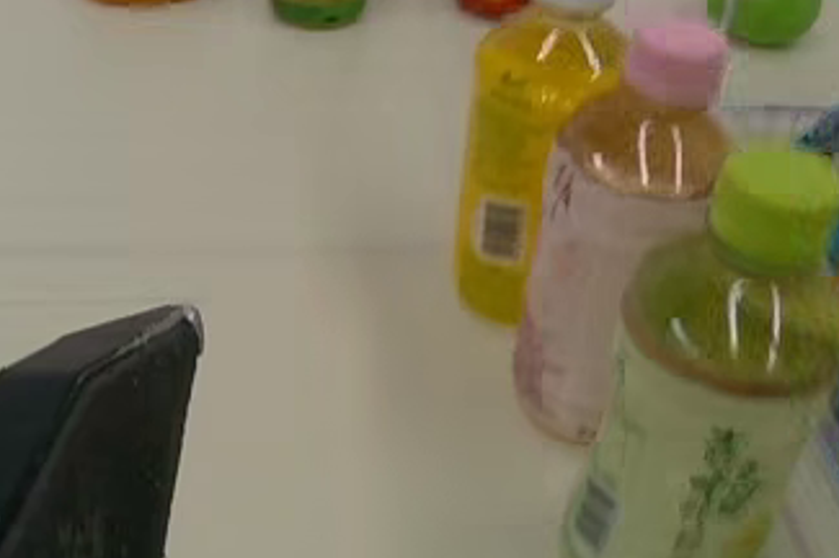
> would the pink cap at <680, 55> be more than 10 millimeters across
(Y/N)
Y
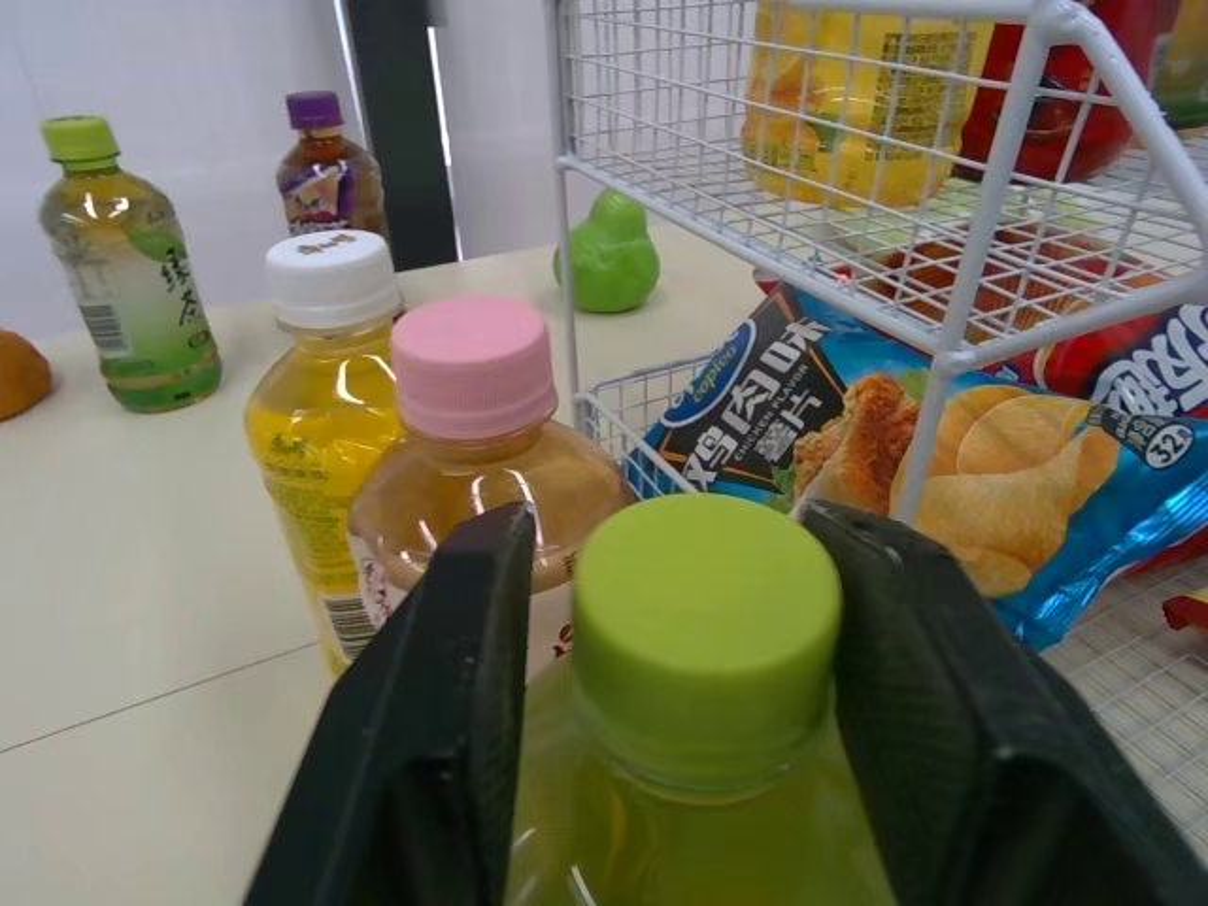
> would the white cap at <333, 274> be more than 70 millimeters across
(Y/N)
N
